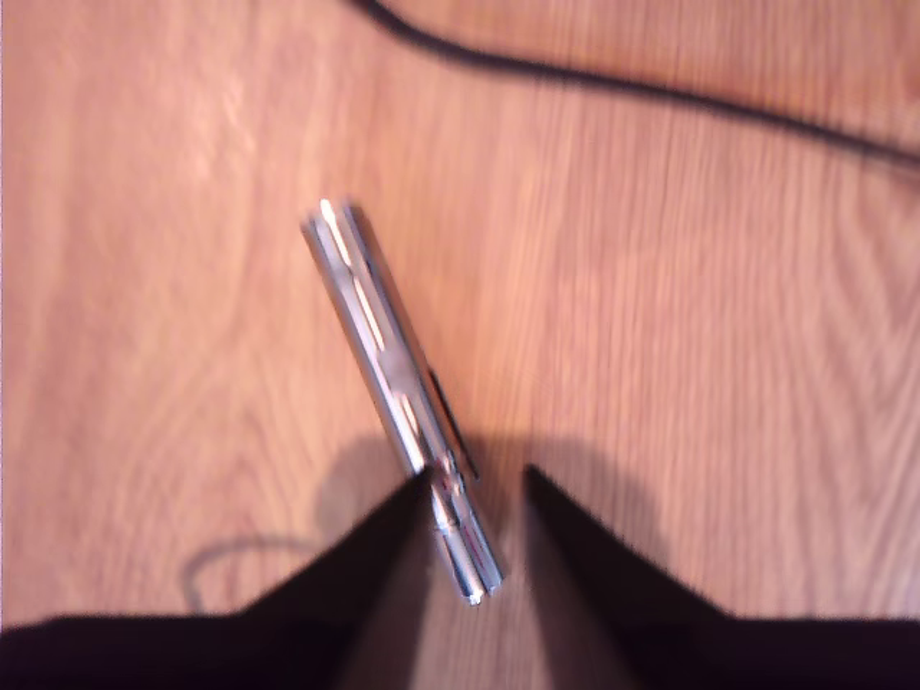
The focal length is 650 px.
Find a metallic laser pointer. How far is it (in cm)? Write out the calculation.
Location: (413, 410)
Opposite edges: (322, 200), (493, 591)
Apparent span = √((493 − 322)² + (591 − 200)²) = 427 px
Actual span ≈ 11.7 cm
Distance = focal length × actual span ÷ apparent span = 650 × 11.7 ÷ 427 = 17.8 cm
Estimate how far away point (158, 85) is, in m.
0.171
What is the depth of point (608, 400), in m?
0.196
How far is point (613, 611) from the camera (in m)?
0.079
